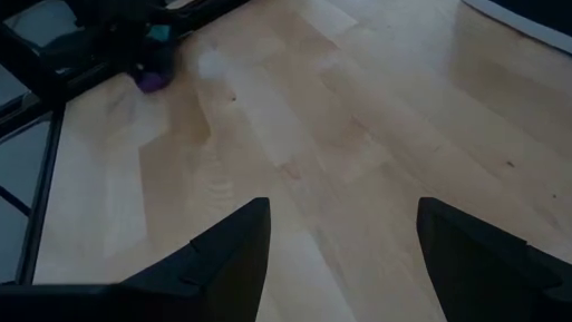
greater camera distance (point [406, 8], point [245, 225]) = point [406, 8]
point [309, 168] camera depth = 31 centimeters
point [264, 222] z distance from camera = 9 centimeters
distance from camera to point [279, 125] = 37 centimeters
point-to-point distance point [279, 125]–point [309, 168] = 7 centimeters
point [96, 93] distance from point [252, 135] = 35 centimeters
